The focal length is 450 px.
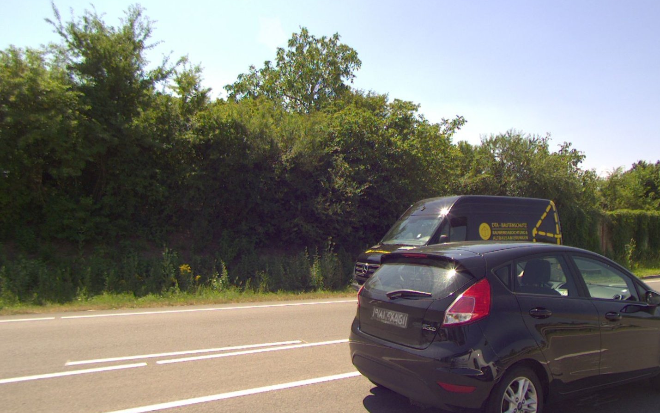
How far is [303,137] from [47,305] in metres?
8.52

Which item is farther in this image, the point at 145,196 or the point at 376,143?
the point at 376,143

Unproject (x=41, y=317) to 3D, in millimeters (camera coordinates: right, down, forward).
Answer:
(-5232, 1926, 8127)

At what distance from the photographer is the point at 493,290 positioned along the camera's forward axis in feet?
11.1

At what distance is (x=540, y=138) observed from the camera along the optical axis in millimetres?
24424

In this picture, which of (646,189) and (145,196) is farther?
(646,189)

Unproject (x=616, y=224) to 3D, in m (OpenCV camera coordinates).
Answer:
(15.83, 0.96, 25.16)

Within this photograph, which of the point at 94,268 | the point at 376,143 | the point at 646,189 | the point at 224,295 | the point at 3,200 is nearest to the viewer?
the point at 224,295

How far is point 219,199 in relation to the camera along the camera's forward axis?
1565cm

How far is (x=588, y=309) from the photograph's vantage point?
12.4ft

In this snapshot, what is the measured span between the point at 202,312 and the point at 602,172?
3824 cm

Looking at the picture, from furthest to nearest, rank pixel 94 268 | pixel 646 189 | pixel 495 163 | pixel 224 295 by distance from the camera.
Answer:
pixel 646 189
pixel 495 163
pixel 94 268
pixel 224 295

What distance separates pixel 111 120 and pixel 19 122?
3.45 meters

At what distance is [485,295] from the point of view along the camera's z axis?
3.42 m

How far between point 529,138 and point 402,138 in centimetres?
875

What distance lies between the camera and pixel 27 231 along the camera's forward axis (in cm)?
1357

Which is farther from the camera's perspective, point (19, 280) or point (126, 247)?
point (126, 247)

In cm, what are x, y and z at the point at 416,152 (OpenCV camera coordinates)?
(319, -189, 1695)

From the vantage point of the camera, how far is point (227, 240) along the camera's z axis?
15598 mm

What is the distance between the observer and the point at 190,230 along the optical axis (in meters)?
15.2

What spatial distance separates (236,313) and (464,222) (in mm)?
6516

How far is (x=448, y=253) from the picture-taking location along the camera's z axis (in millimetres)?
3282

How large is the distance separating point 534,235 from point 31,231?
14413 millimetres
